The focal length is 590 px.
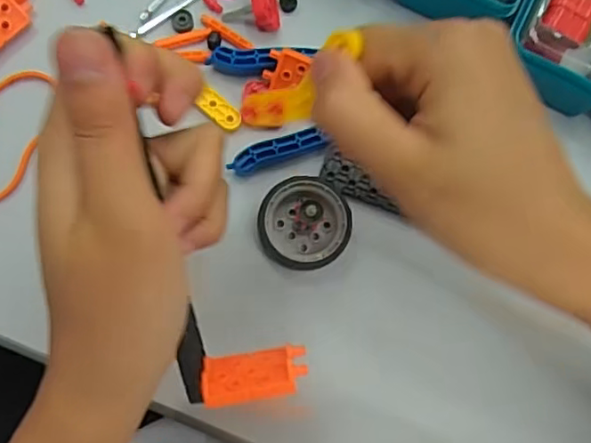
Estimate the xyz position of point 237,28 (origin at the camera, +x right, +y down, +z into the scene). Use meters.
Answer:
(-0.034, -0.112, 0.338)

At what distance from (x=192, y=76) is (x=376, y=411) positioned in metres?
0.20

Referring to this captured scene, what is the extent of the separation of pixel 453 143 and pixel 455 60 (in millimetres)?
27

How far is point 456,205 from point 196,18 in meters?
0.21

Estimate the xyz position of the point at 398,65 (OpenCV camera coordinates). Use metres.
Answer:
(0.035, -0.053, 0.197)

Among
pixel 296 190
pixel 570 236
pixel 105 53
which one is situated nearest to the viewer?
pixel 105 53

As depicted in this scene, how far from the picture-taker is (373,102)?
196mm

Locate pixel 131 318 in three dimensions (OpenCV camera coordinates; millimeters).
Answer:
(-50, 30, 180)

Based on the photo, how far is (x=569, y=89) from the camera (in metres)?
0.32

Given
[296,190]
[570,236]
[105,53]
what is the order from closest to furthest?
[105,53], [570,236], [296,190]

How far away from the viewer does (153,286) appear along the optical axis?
18.1cm

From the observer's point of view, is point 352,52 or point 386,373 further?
point 386,373

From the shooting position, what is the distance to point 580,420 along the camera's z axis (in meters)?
0.32

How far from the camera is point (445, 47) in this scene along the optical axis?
18.7cm

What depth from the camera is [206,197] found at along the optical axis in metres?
0.22

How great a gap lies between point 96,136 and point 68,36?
0.098 feet

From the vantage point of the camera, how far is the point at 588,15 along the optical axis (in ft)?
1.02

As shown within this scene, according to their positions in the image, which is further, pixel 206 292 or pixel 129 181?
pixel 206 292

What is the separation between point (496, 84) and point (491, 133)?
0.054 feet

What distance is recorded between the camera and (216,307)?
315mm

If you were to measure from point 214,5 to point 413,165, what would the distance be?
0.20 metres

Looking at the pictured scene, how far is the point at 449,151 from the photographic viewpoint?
0.623 ft

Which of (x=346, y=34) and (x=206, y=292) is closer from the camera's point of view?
(x=346, y=34)
